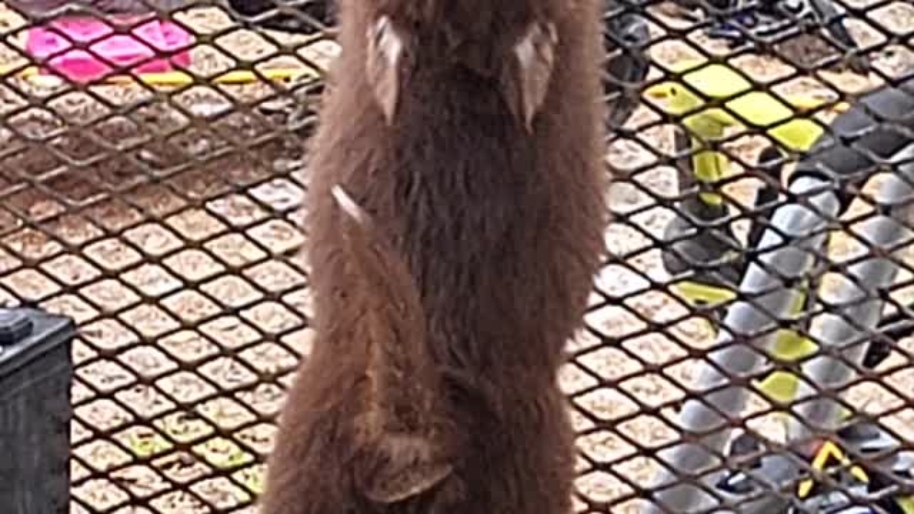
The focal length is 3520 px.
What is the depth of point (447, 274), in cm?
202.3
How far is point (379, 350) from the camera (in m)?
2.008
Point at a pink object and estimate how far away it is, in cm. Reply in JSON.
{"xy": [109, 46], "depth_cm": 265.5}
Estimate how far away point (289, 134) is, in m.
2.498
